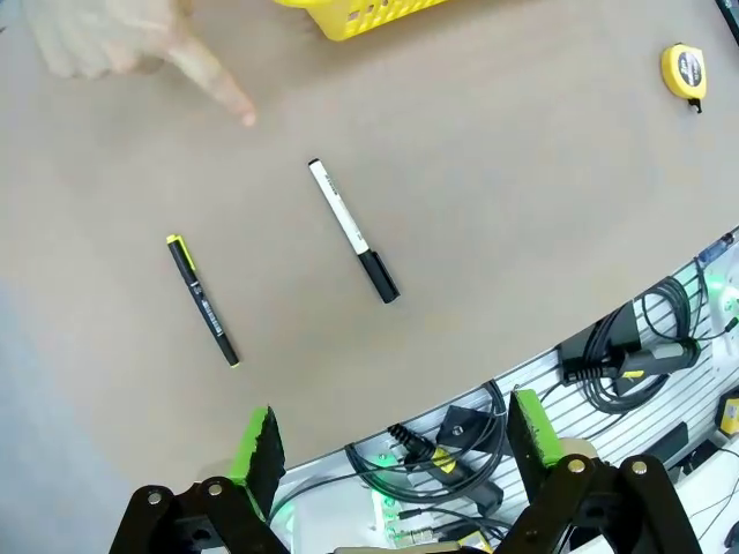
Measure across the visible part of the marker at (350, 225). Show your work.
Actual span: about 13.6 cm
Edges: (313, 159), (392, 299)
Span in pixels = sqrt((392 - 313)^2 + (299 - 159)^2) = 161 px
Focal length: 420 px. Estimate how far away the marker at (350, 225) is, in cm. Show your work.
Distance = focal length * actual span / span in pixels = 420 * 13.6 / 161 = 35.5 cm
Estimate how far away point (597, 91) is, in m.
0.33
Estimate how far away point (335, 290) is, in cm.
36.7
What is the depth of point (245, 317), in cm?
36.8
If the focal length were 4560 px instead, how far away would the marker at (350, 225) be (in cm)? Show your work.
Distance = focal length * actual span / span in pixels = 4560 * 13.6 / 161 = 385.2 cm
